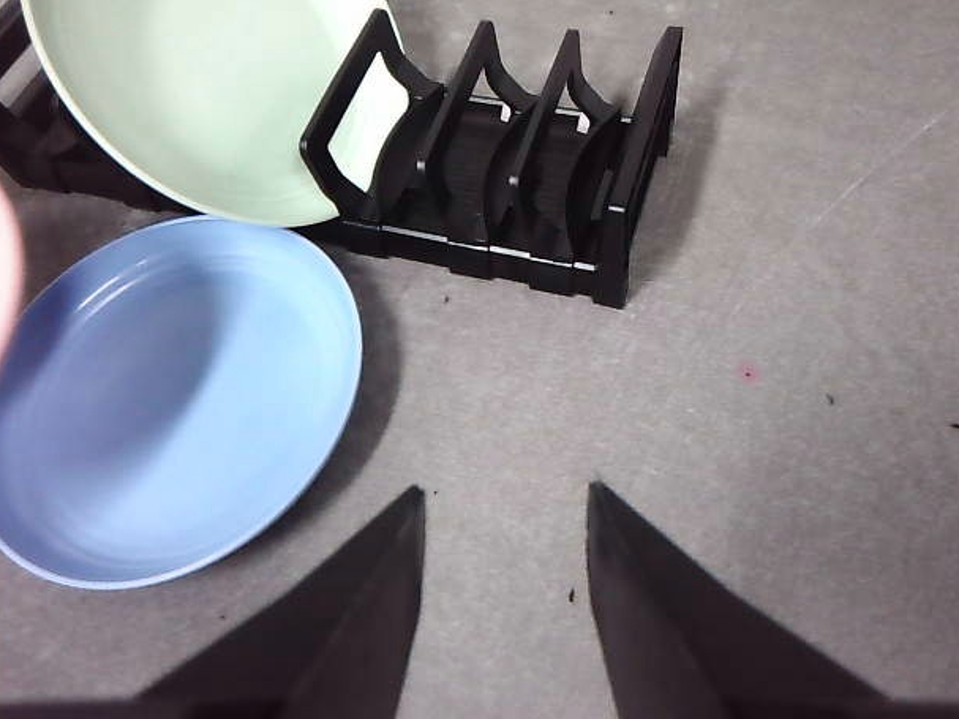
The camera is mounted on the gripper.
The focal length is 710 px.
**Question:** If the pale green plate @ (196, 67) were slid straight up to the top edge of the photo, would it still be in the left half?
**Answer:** Yes

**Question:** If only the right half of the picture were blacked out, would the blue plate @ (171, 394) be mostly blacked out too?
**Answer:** No

